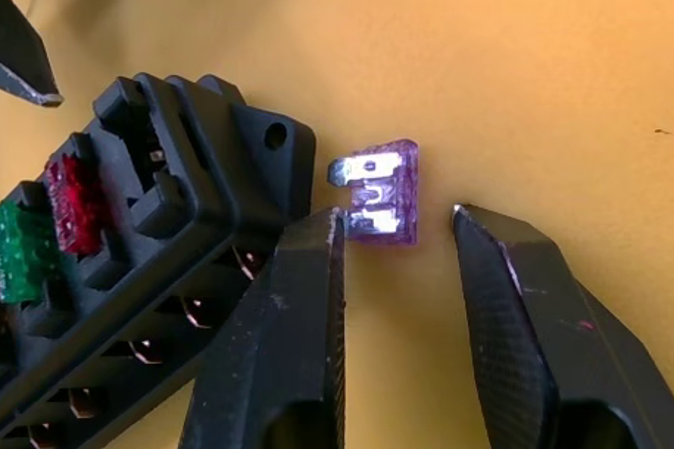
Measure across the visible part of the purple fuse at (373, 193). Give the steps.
True size ≈ 1.7 cm
Opposite edges: (373, 149), (373, 242)
Size in the image = 242 - 149 = 93 px
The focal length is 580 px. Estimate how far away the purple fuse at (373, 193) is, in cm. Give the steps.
Depth = focal length × true size / size in the image = 580 × 1.7 / 93 = 10.6 cm
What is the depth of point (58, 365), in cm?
11.3
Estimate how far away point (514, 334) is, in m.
0.069
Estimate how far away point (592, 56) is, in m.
0.099
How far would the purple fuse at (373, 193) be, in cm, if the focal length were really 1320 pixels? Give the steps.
Depth = focal length × true size / size in the image = 1320 × 1.7 / 93 = 24.1 cm
